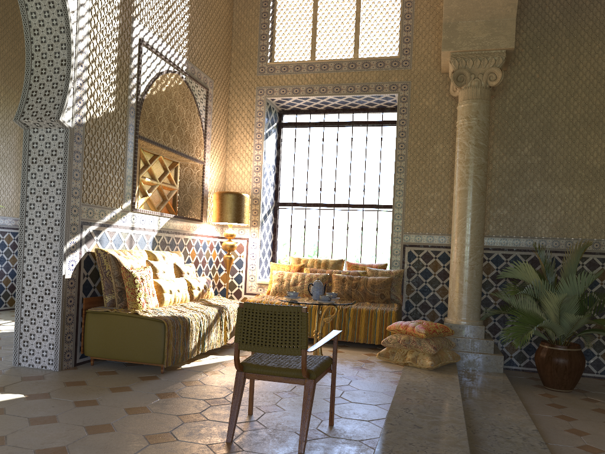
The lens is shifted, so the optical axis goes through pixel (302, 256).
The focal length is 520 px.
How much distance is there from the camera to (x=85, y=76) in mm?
6913

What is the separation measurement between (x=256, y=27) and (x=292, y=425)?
30.1ft

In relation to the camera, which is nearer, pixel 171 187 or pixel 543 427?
pixel 543 427

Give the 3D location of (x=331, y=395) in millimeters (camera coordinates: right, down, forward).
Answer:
(277, 1341, 5052)

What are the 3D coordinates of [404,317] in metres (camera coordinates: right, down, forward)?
(2.04, 1.23, 10.47)

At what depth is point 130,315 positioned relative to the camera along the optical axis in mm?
6825

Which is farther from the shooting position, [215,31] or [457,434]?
[215,31]

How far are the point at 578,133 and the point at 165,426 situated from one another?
29.2 ft

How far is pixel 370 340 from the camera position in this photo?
931 centimetres

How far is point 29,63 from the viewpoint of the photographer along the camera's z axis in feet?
22.2

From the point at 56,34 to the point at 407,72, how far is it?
6.56 meters

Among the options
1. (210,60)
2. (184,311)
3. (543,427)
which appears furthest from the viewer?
(210,60)

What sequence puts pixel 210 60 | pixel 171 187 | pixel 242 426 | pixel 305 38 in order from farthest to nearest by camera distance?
pixel 305 38
pixel 210 60
pixel 171 187
pixel 242 426

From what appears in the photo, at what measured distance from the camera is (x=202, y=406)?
5.48m

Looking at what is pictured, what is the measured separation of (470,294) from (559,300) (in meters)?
1.48

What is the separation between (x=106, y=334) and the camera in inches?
272

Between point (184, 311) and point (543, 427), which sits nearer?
point (543, 427)

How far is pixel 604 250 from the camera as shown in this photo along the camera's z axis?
9.57 m

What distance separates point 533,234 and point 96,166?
7725 millimetres

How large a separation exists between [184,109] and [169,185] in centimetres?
141

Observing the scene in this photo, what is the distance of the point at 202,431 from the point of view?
4732mm

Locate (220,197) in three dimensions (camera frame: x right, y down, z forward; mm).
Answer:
(-1609, -1150, 10289)

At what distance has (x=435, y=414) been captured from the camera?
560 centimetres
